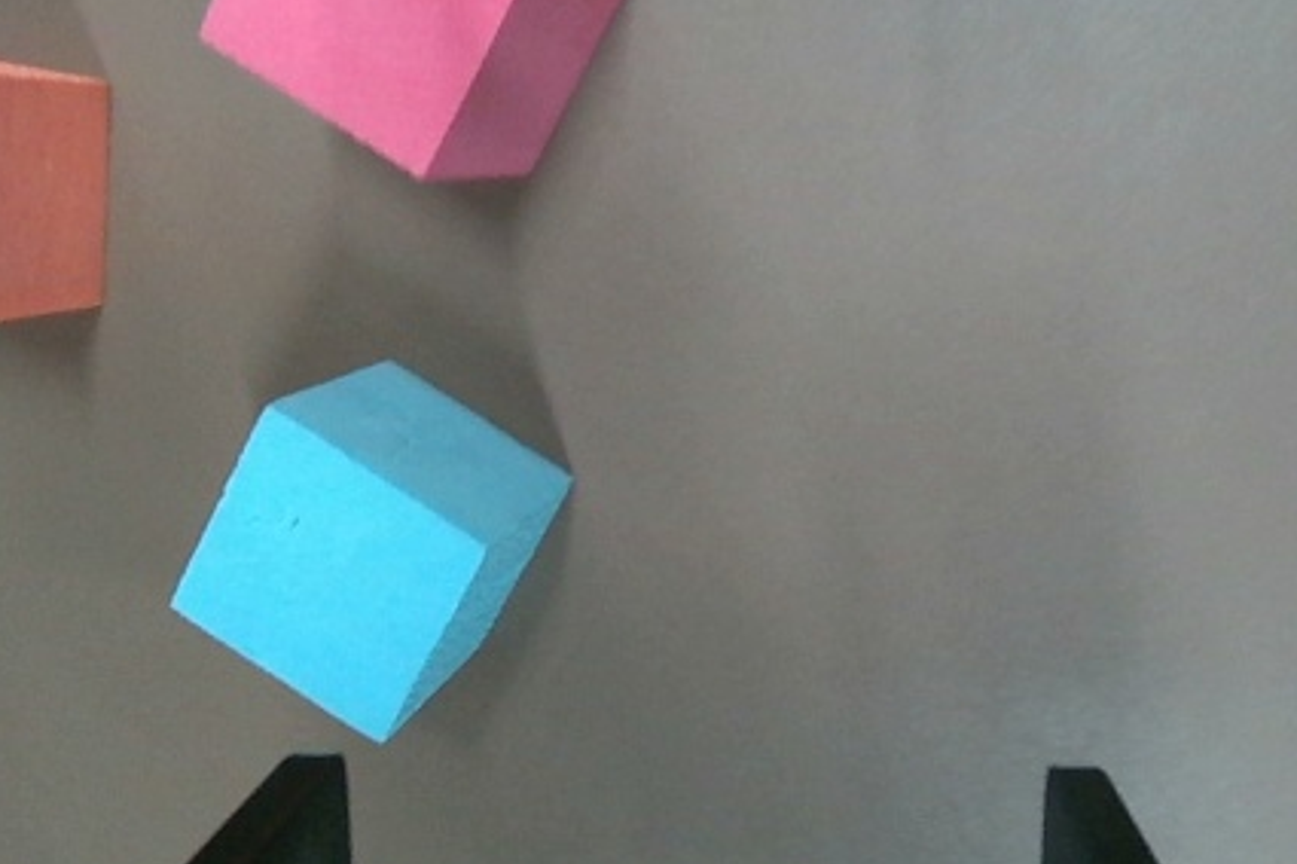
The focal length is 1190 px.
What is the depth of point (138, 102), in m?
0.321
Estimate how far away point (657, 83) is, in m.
0.296
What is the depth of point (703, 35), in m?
0.292
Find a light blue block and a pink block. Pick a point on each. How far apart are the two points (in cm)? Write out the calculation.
Light blue block: at (379, 520), depth: about 26.7 cm
Pink block: at (434, 13), depth: about 24.2 cm
Offset across the image: about 10.9 cm
Depth offset = 26.7 - 24.2 = 2.5 cm
Straight-line distance = sqrt(offset across the image^2 + depth offset^2) = sqrt(10.9^2 + 2.5^2) = 11.2 cm
